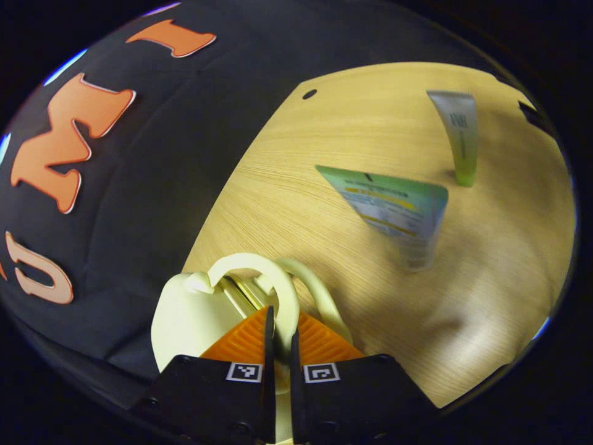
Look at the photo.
1. Which is the more distant of the small pale-yellow suitcase at (188, 315) and point (385, 161)?
point (385, 161)
2. Does the camera see point (317, 254) from a shorter distance than point (259, 165)?
yes
3. What's the distance from my viewpoint to point (314, 328)?
0.110 m
